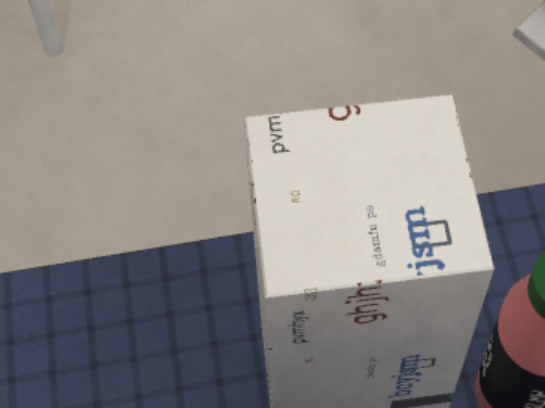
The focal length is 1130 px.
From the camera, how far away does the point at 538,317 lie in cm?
45.3

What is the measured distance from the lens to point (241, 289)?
0.59m

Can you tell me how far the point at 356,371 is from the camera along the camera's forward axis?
43.1 centimetres

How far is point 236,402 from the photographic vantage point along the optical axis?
558 mm

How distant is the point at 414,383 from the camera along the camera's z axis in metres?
0.45
